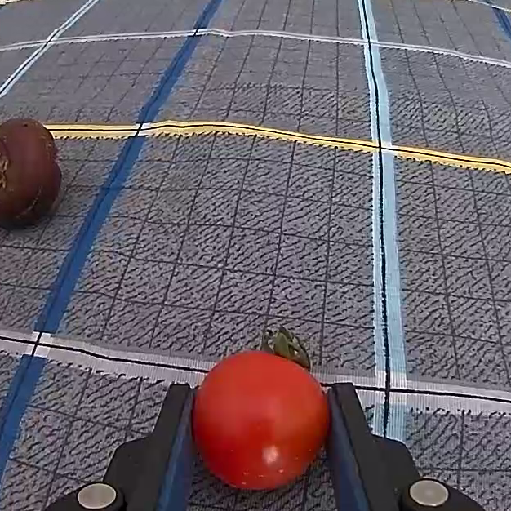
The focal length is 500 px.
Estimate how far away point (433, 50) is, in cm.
26.2
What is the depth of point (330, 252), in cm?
16.3
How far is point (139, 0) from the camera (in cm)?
32.9
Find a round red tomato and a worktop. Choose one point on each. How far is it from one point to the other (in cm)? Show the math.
Round red tomato: pixel (259, 419), depth ≈ 10.1 cm
Worktop: pixel (507, 249), depth ≈ 16.2 cm
Gap in the image plane ≈ 9.6 cm
Depth gap = 16.2 − 10.1 = 6.1 cm
Straight-line distance = √(gap in the image plane² + depth gap²) = √(9.6² + 6.1²) = 11.4 cm
